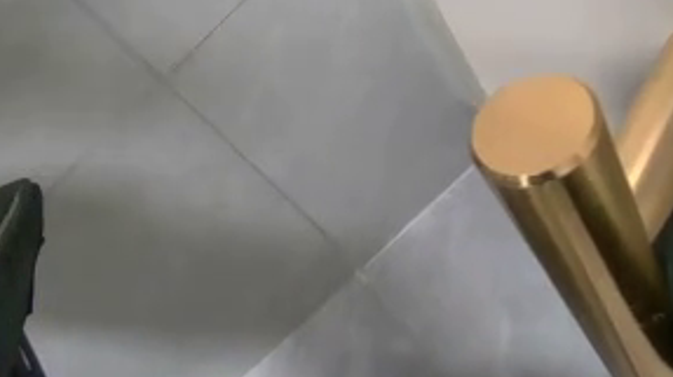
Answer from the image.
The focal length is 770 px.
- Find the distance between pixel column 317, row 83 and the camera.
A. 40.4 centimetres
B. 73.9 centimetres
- B
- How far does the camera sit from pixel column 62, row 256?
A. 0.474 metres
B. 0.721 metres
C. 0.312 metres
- B
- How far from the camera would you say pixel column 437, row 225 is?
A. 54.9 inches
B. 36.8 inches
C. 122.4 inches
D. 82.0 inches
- B
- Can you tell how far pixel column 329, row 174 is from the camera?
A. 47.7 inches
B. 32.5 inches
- B
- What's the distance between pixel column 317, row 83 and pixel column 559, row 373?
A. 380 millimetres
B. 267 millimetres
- A
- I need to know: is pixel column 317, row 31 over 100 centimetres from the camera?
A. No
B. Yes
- A
